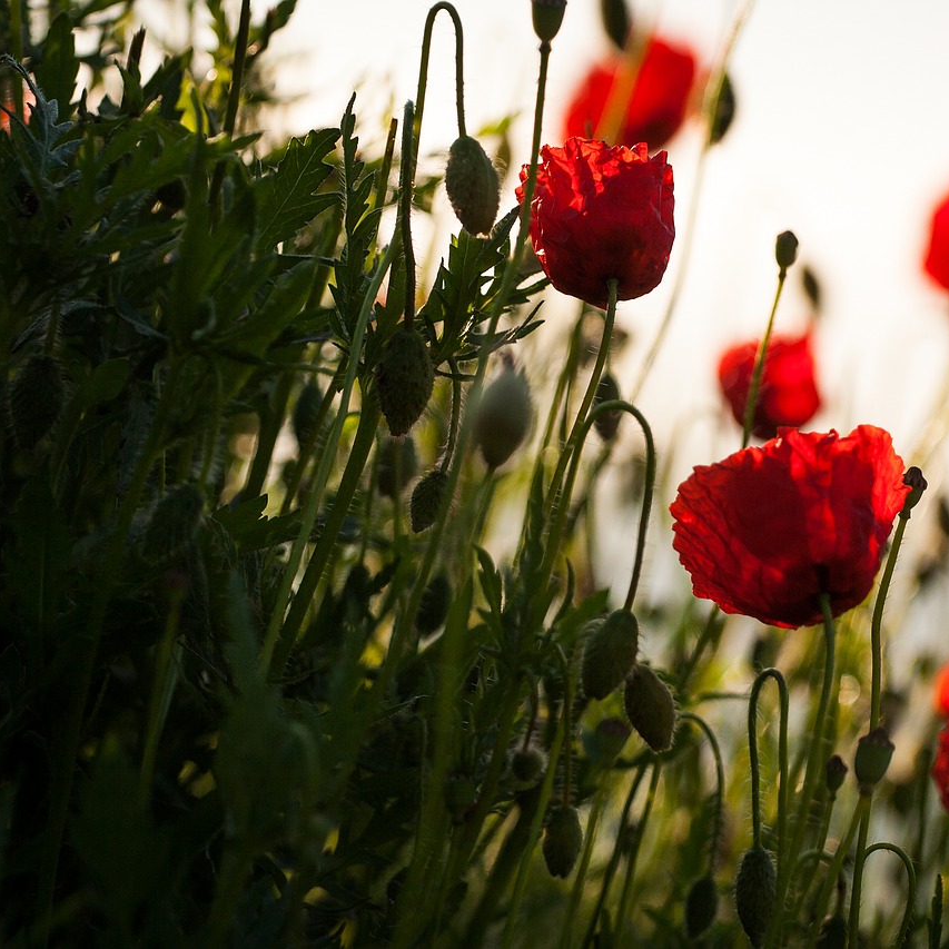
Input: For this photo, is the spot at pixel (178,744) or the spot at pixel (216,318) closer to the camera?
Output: The spot at pixel (216,318).
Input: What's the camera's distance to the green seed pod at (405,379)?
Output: 43 centimetres.
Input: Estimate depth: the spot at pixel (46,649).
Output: 43 centimetres.
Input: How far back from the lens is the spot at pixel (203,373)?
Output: 42 centimetres.
